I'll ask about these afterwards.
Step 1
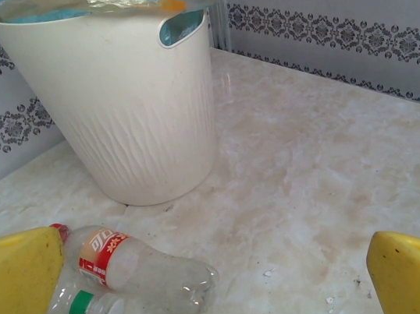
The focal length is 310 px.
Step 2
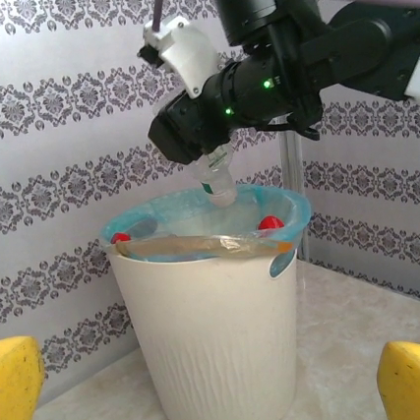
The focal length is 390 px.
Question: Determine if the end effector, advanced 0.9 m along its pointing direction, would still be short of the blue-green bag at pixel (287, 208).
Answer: No.

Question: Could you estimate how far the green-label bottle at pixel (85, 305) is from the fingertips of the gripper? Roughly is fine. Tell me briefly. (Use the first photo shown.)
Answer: About 0.31 m straight-line.

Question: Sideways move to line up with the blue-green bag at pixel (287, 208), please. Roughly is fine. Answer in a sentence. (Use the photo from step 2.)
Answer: I'd say 0.11 m right.

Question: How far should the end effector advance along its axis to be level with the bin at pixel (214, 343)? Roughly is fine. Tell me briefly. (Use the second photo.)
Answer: Looks like 0.27 m.

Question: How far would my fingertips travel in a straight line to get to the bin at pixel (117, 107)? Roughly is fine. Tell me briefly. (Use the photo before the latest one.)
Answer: Estimated at 0.28 m.

